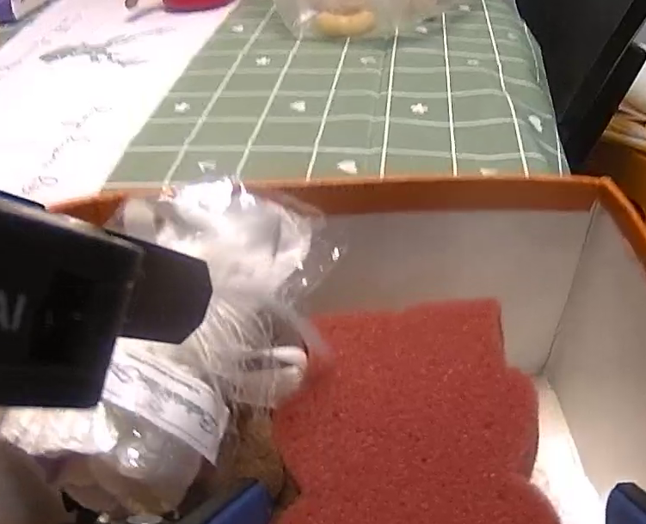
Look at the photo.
pixel <467, 184> depth: 234 millimetres.
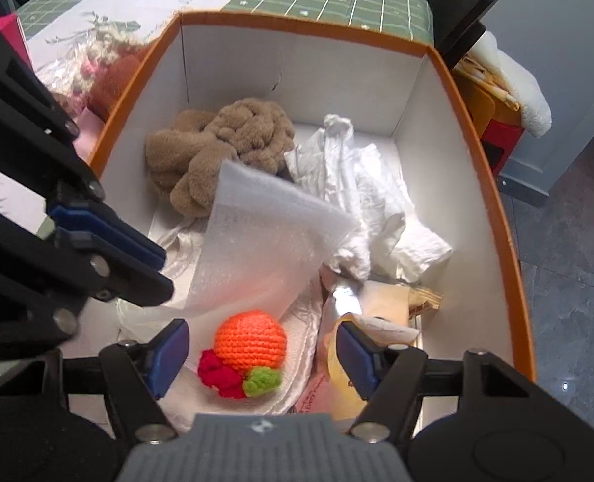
pixel <147, 242> depth: 138 millimetres.
